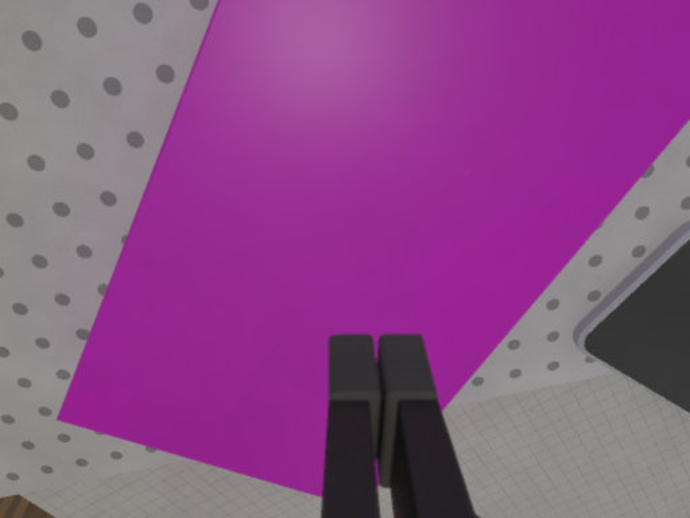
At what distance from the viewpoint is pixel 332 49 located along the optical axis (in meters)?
0.13

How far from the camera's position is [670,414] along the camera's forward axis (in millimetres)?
260

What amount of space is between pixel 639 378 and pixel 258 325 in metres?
0.18

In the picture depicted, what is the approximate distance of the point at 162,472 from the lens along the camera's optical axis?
256mm

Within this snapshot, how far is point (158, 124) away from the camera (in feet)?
0.56

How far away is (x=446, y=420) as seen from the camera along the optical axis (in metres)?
0.25

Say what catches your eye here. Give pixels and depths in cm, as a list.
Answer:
- box (365, 205): 15.1 cm

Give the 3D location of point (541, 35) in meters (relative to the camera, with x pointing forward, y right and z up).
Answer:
(0.131, 0.052, 0.059)

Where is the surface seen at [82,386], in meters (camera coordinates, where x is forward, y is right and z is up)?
(0.178, -0.094, -0.046)

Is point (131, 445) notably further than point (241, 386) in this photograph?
Yes

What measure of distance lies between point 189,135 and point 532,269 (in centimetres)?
11.6

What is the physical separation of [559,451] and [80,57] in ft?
0.93

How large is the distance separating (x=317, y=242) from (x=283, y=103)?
0.04 meters

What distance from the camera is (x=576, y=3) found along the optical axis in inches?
5.03

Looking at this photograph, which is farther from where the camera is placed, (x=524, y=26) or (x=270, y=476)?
(x=270, y=476)

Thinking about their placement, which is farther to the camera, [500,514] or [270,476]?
[500,514]

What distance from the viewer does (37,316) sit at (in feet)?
0.67

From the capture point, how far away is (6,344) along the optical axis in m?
0.21
